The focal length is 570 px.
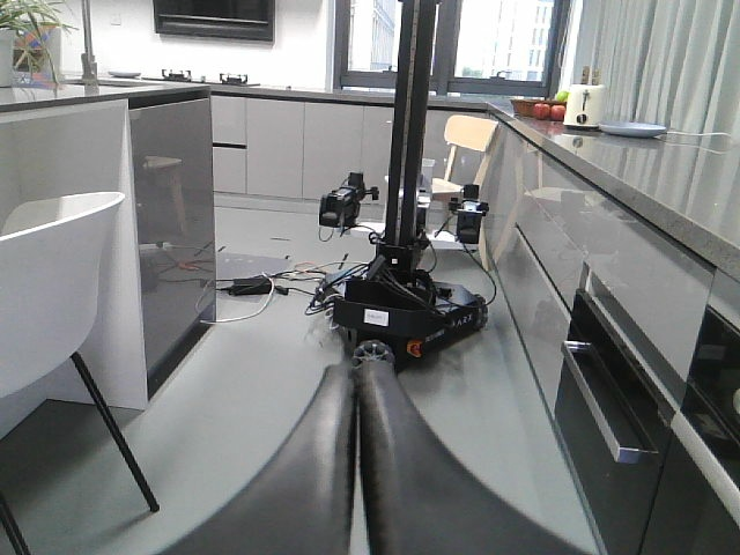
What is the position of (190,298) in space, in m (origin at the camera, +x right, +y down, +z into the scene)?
(-0.601, 0.172, 2.075)

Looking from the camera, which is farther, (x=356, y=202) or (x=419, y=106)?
(x=356, y=202)

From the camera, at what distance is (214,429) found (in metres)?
1.660

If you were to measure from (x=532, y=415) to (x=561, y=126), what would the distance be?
1121 millimetres

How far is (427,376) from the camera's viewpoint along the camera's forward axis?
2019 mm

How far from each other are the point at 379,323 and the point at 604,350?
0.832m

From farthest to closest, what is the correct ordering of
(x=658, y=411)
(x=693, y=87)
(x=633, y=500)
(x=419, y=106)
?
(x=693, y=87) > (x=419, y=106) > (x=633, y=500) > (x=658, y=411)

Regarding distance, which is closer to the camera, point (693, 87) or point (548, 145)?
point (548, 145)

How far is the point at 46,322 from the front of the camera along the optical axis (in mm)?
984

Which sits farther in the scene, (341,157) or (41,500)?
(341,157)

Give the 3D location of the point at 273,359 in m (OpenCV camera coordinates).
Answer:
(-0.298, 0.388, 2.064)

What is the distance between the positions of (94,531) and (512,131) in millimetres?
2187

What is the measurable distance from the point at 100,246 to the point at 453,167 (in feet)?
9.239

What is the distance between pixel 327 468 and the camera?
0.077 metres

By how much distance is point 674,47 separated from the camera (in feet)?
8.288

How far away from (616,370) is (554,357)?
521mm

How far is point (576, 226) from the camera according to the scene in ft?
4.907

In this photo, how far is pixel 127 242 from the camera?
5.195 ft

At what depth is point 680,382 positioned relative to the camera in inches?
34.79

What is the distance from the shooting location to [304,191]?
167.93 inches

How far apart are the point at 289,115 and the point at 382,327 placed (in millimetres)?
2566

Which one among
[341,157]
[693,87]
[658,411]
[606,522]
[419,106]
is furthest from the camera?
[341,157]

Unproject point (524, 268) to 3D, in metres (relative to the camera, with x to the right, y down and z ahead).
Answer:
(0.642, 0.066, 2.189)
